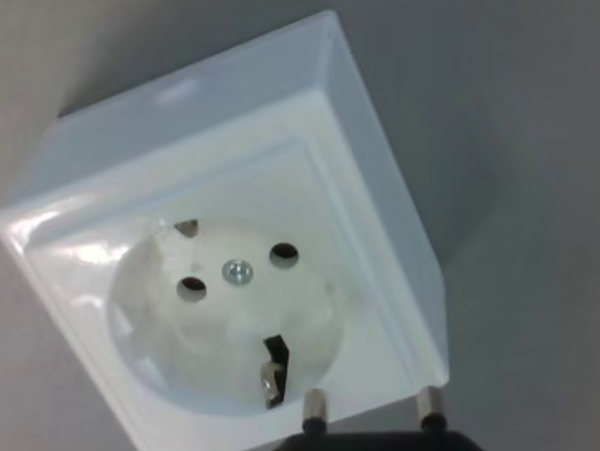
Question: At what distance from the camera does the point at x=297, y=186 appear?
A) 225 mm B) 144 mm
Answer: B)

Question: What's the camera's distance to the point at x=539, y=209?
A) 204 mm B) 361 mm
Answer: A)

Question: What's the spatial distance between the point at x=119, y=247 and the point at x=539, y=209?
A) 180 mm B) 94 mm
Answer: B)

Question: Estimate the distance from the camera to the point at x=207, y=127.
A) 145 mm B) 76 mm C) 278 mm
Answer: A)

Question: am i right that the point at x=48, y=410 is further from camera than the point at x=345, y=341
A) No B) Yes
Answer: B)

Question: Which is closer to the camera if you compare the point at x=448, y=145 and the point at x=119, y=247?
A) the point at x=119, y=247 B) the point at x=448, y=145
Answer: A)

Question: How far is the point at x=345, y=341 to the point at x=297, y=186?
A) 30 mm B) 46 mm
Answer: A)

